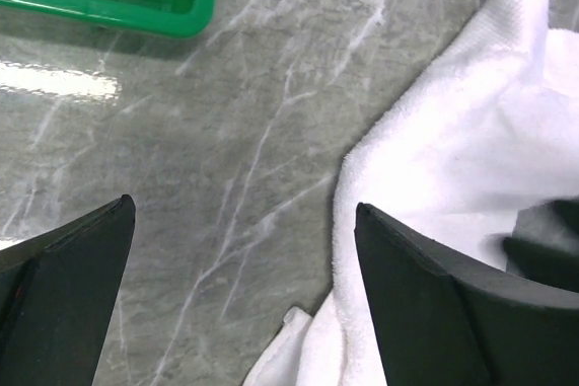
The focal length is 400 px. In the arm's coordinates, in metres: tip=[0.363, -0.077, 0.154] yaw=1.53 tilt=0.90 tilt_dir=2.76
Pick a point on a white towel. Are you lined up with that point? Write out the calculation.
White towel: at (482, 142)
Where the gripper would land if lowered straight down: (175, 177)
Offset right in the picture ≈ 0.252 m
Offset up in the picture ≈ 0.027 m
Picture right, in the arm's axes = (cos(yaw), sin(yaw)) = (cos(1.53), sin(1.53)) = (0.041, 0.999)
Picture up, in the arm's axes = (-sin(yaw), cos(yaw)) = (-0.999, 0.041)
Move = offset right × picture right + offset up × picture up = 0.252 × (0.041, 0.999) + 0.027 × (-0.999, 0.041) = (-0.017, 0.253) m
Goal = tip + move = (0.363, -0.077) + (-0.017, 0.253) = (0.346, 0.176) m
Length of the move = √((-0.017)² + 0.253²) = 0.254 m
Lined up (within 0.02 m)? 0.254 ≥ 0.02, so no
